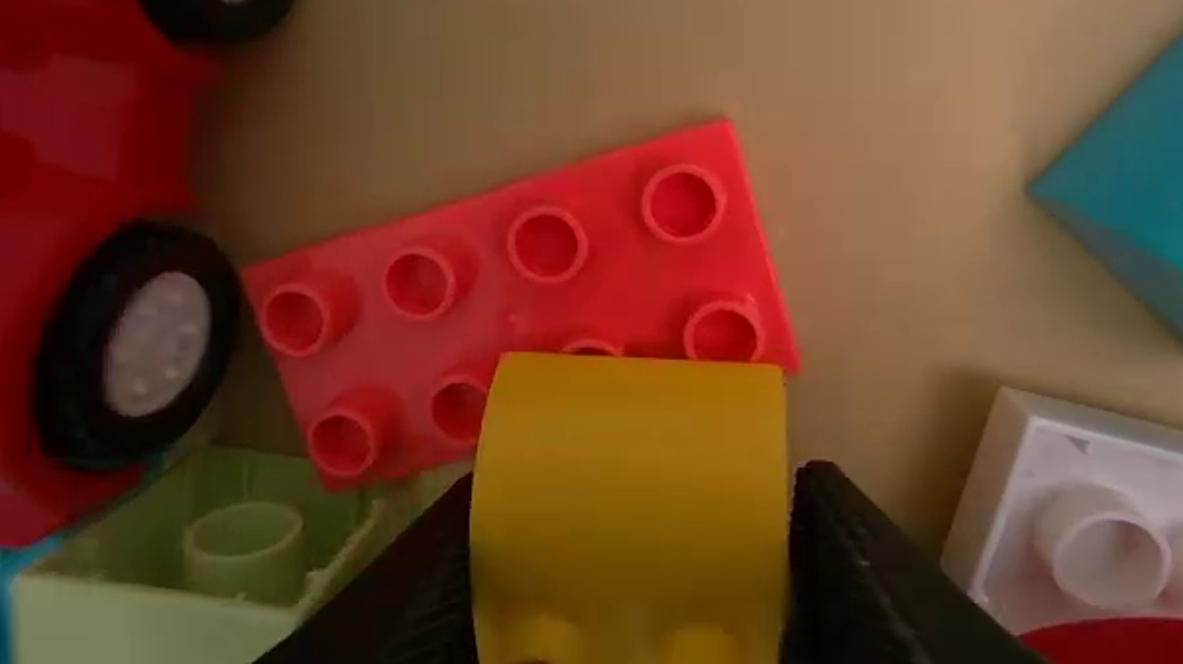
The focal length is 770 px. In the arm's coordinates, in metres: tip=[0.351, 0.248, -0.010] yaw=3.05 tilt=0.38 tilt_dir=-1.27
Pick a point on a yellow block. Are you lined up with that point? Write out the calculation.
Yellow block: at (631, 492)
Going straight down, the gripper lands at: (649, 511)
Error right in the image ≈ 0.001 m
Error up in the image ≈ 0.010 m
Image right, in the arm's axes = (cos(yaw), sin(yaw)) = (cos(3.05), sin(3.05)) = (-0.996, 0.091)
Image up, in the arm's axes = (-sin(yaw), cos(yaw)) = (-0.091, -0.996)
Move = error right * image right + error up * image up = 0.001 * (-0.996, 0.091) + 0.010 * (-0.091, -0.996) = (-0.002, -0.010) m
New position = tip + move = (0.351, 0.248) + (-0.002, -0.010) = (0.349, 0.238) m
Length of the move = sqrt((-0.002)^2 + (-0.010)^2) = 0.010 m
Lined up (within 0.02 m)? 0.010 < 0.02, so yes
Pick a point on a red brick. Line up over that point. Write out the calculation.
Red brick: at (545, 242)
Going straight down, the gripper lands at: (649, 511)
Error right in the image ≈ -0.011 m
Error up in the image ≈ 0.034 m
Image right, in the arm's axes = (cos(yaw), sin(yaw)) = (cos(3.05), sin(3.05)) = (-0.996, 0.091)
Image up, in the arm's axes = (-sin(yaw), cos(yaw)) = (-0.091, -0.996)
Move = error right * image right + error up * image up = -0.011 * (-0.996, 0.091) + 0.034 * (-0.091, -0.996) = (0.008, -0.035) m
New position = tip + move = (0.351, 0.248) + (0.008, -0.035) = (0.359, 0.213) m
Length of the move = sqrt(0.008^2 + (-0.035)^2) = 0.036 m
Lined up already (within 0.02 m)? 0.036 >= 0.02, so no
